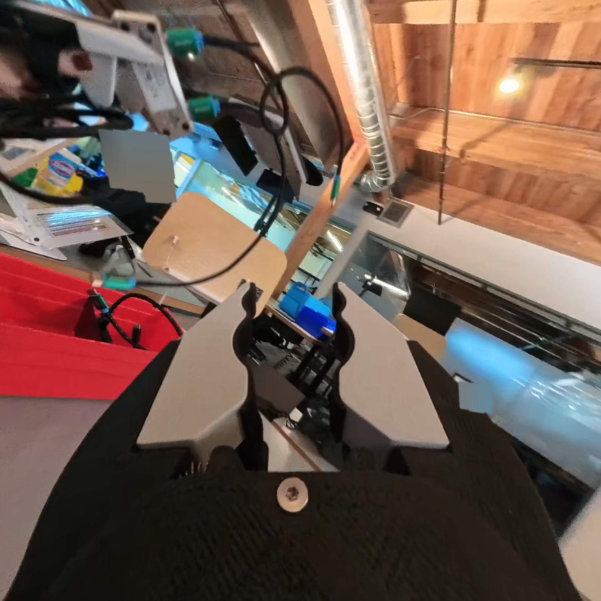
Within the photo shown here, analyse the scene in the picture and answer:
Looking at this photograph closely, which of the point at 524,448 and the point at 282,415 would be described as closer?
the point at 282,415

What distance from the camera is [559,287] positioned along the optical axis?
3.247m

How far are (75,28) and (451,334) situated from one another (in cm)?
413.2

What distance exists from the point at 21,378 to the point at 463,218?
450.4cm

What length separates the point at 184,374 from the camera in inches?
3.11

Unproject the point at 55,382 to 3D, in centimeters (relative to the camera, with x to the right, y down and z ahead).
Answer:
(-32.2, 10.8, 34.3)

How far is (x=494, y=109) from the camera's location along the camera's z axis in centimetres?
264.7

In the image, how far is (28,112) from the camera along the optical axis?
241 millimetres

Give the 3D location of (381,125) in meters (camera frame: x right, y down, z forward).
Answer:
(0.746, -1.613, 2.562)

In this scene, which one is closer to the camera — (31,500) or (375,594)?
(375,594)

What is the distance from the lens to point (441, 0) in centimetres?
181.0

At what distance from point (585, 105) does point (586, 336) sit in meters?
2.351

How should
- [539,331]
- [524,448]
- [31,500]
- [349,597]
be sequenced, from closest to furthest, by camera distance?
[349,597]
[31,500]
[524,448]
[539,331]

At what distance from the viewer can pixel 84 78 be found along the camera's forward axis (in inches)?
9.61

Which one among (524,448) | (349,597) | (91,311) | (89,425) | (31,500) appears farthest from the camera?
(524,448)

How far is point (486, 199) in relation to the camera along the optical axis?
370.3 cm

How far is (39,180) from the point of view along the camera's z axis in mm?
1096

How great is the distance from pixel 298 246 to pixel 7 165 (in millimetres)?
2899

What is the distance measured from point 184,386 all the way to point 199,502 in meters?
0.034

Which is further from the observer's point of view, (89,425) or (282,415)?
(282,415)

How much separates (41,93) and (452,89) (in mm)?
3537

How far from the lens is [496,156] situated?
103.59 inches

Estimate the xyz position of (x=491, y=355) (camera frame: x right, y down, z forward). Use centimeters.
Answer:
(239.0, 70.0, 340.9)
